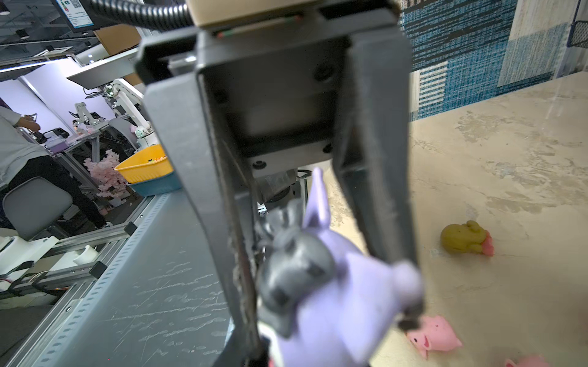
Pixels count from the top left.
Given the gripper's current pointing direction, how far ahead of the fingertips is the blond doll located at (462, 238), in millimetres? 144 millimetres
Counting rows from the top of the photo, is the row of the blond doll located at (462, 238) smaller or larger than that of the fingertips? Smaller
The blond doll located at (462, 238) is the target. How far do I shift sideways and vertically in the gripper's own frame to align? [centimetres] Right by 22.5 centimetres; down by 9.5 centimetres
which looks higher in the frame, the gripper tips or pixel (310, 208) Pixel (310, 208)
